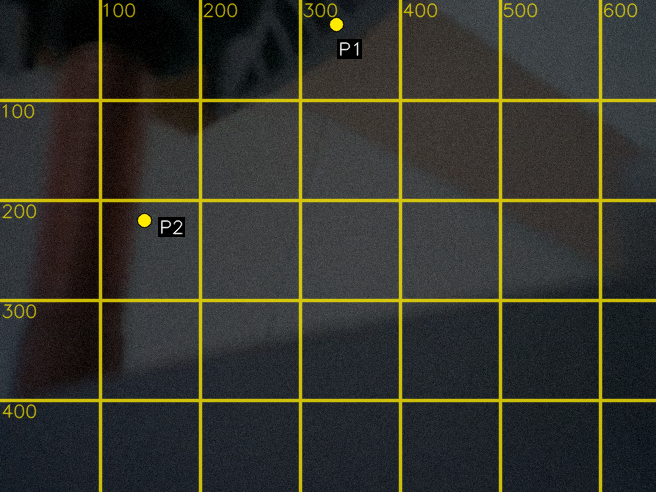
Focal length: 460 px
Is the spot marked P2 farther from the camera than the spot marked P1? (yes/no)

Yes.

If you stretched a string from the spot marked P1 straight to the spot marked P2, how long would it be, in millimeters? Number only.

362

